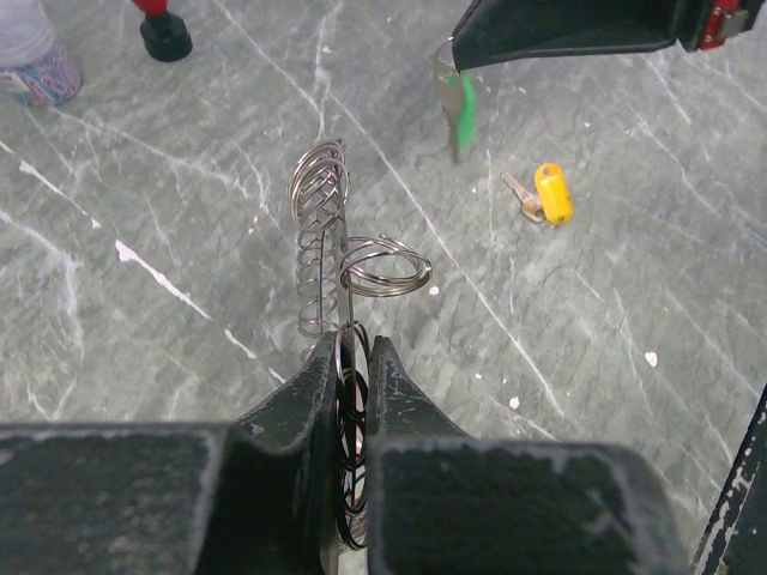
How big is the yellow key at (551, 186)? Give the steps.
Real span ~ 4.7 cm
Edge pixels: (545, 165), (562, 223)
Apparent span = sqrt((562 - 545)**2 + (223 - 165)**2) = 60 px
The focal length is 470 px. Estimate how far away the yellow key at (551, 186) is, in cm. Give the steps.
Depth = focal length * real span / apparent span = 470 * 4.7 / 60 = 36.8 cm
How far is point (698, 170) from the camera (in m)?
0.40
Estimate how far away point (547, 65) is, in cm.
44.9
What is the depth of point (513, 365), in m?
0.32
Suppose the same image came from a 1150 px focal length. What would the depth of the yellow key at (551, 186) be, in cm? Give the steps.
Depth = focal length * real span / apparent span = 1150 * 4.7 / 60 = 90.1 cm
